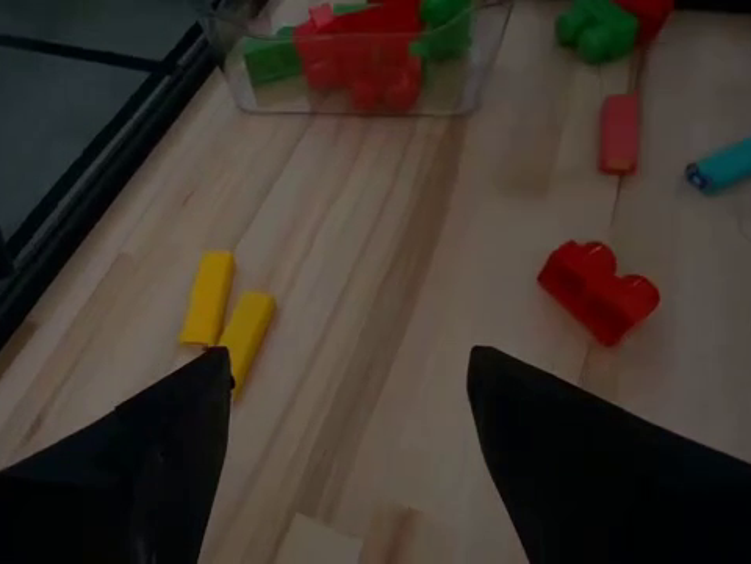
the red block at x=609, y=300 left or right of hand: right
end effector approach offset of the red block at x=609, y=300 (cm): 18.1
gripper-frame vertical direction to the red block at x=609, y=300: down
